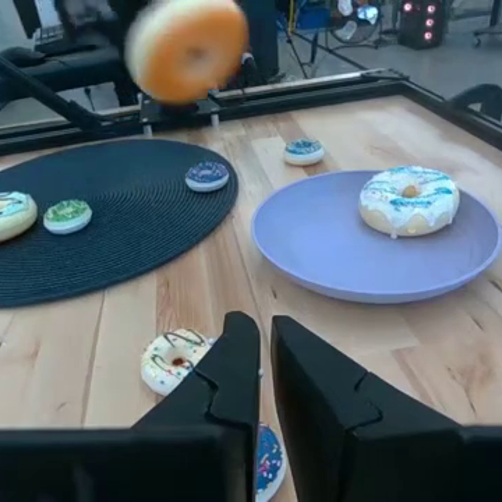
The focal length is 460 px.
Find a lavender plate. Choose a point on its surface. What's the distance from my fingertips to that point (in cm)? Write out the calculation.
Where the fingertips would meet: pixel (264, 333), depth ≈ 10.9 cm
Lavender plate: pixel (345, 260), depth ≈ 37.0 cm
Forward = object depth - fingertip depth = 37.0 - 10.9 = 26.1 cm
Right of the fingertips ≈ 9.1 cm
Down from the fingertips ≈ -1.5 cm
Distance = sqrt(forward^2 + right^2 + down^2) = sqrt(26.1^2 + 9.1^2 + (-1.5)^2) = 27.7 cm
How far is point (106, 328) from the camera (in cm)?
34.1
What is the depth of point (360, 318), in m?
0.32
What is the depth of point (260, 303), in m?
0.34
